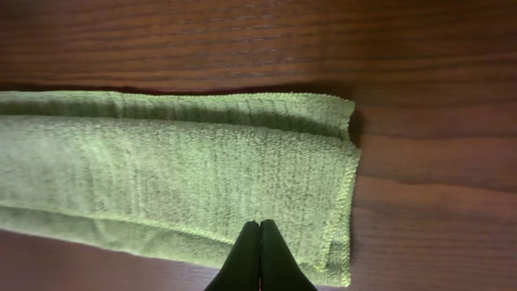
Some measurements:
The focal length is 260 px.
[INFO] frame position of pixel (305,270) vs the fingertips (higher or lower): lower
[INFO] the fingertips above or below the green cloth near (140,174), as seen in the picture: below
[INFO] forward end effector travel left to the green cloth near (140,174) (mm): 78
